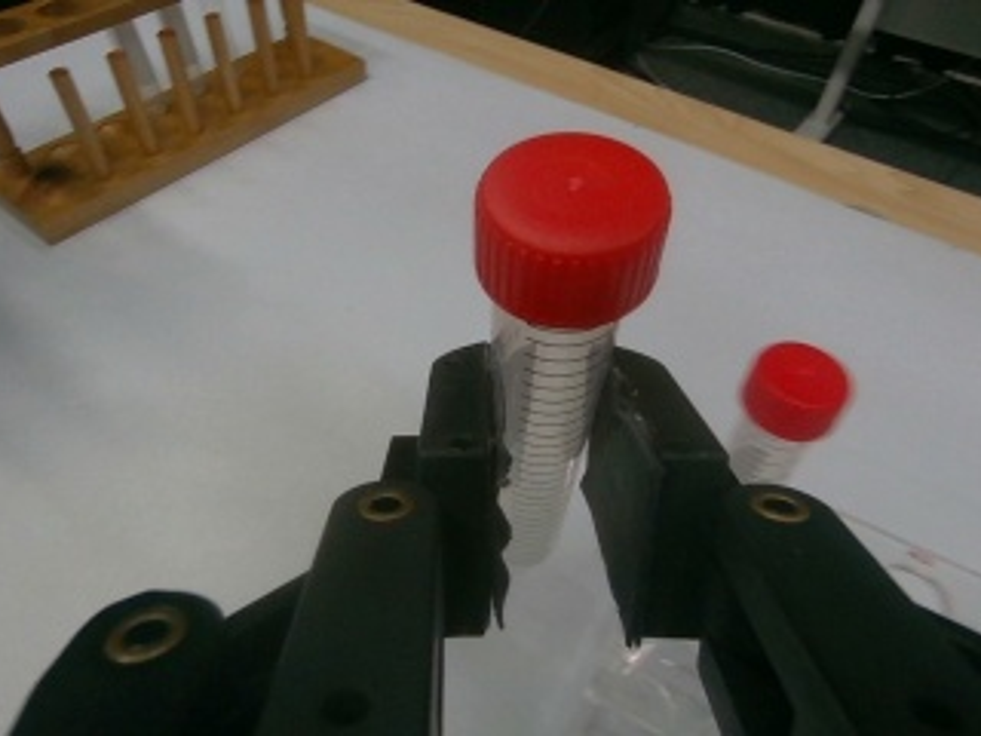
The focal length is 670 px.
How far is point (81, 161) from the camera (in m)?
0.376
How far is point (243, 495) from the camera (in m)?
0.259
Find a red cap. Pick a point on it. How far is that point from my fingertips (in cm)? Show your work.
Where the fingertips would meet: at (529, 406), depth ≈ 11.2 cm
Red cap: at (795, 384), depth ≈ 13.9 cm
Ahead = object depth − fingertip depth = 13.9 − 11.2 = 2.7 cm
Right of the fingertips ≈ 5.8 cm
Down from the fingertips ≈ -0.3 cm
Distance = √(ahead² + right² + down²) = √(2.7² + 5.8² + (-0.3)²) = 6.4 cm
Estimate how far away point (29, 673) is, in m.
0.215
